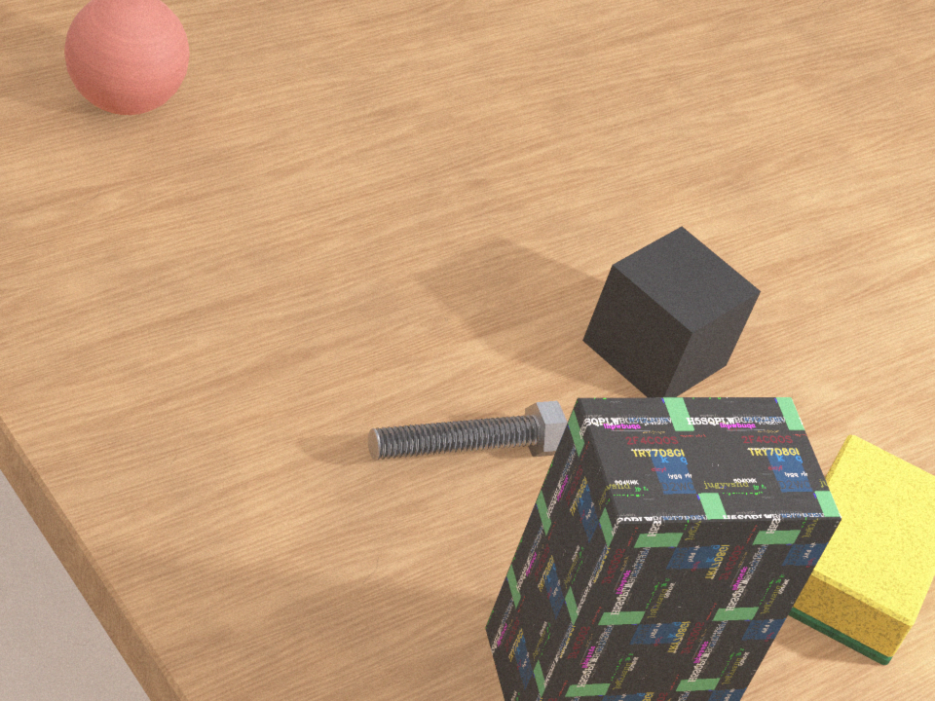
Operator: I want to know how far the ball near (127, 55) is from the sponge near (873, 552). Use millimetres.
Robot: 461mm
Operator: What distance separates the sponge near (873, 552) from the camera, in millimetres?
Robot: 1026mm
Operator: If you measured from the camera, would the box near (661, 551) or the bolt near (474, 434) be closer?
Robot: the box
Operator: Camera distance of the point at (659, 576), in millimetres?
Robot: 864mm
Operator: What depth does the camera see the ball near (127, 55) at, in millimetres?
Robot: 1124mm
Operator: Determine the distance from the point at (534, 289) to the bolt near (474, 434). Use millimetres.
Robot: 135mm
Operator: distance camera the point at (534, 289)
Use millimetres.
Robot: 1152mm
